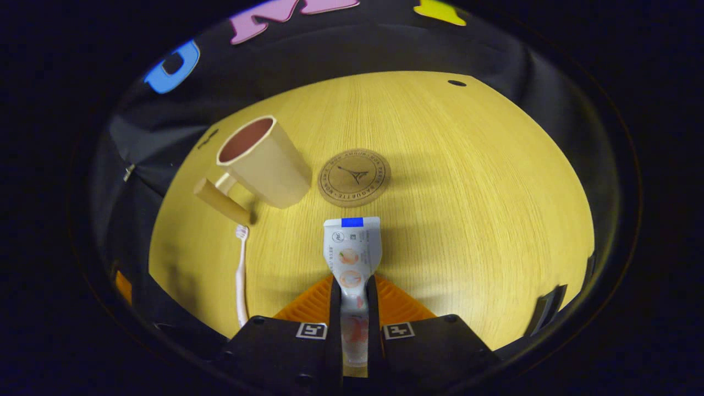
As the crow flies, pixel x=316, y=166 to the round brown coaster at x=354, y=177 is 6.6 cm.
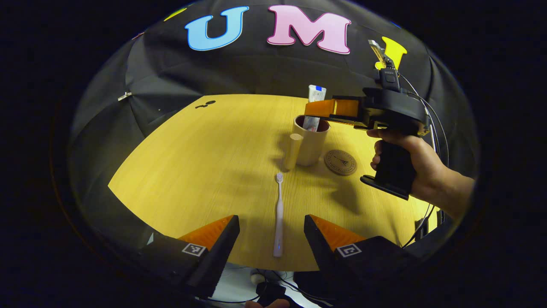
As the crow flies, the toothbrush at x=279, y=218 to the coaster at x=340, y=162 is 21.7 cm.
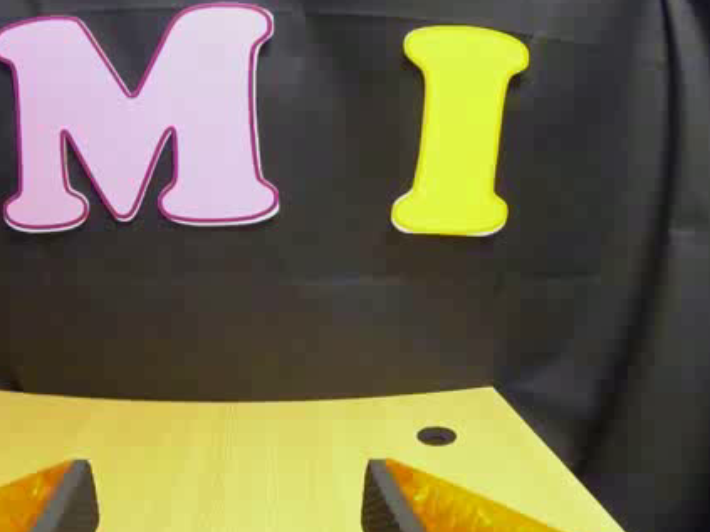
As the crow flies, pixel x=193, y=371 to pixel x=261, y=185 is 32.4 cm.
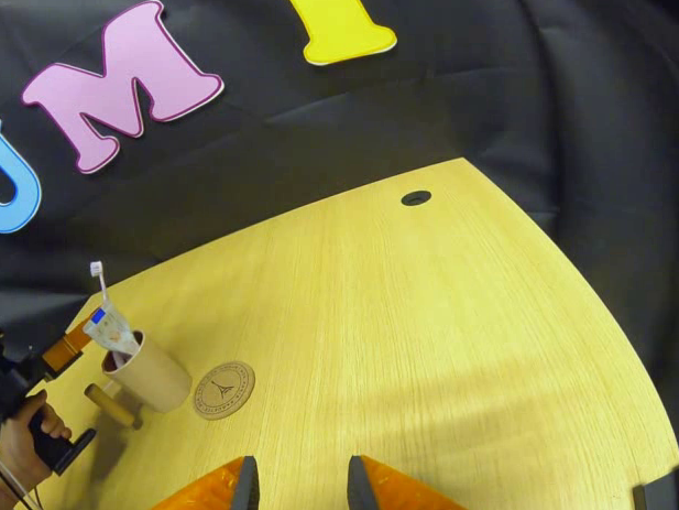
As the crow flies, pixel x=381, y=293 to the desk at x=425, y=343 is 11.2 cm.
